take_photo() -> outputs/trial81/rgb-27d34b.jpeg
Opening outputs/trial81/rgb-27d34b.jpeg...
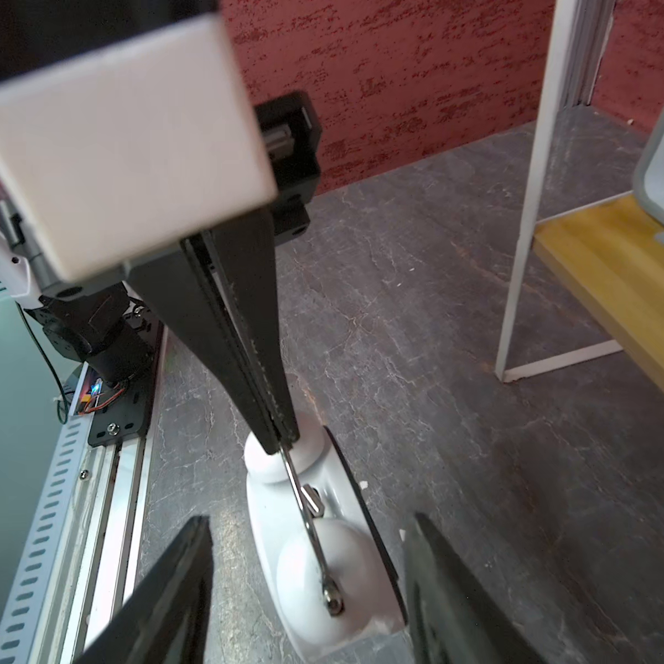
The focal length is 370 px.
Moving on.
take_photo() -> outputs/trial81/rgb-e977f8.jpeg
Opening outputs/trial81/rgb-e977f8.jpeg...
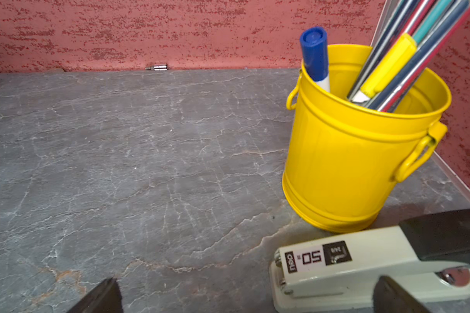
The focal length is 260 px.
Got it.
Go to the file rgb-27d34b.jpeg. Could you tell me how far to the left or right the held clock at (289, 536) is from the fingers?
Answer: 0.6 cm to the left
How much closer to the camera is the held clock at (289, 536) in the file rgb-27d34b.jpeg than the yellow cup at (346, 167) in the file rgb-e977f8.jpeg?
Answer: 3.8 cm
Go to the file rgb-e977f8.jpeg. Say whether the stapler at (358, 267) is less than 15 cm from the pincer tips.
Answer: yes
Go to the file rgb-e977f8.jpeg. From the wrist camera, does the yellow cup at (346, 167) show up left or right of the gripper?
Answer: right
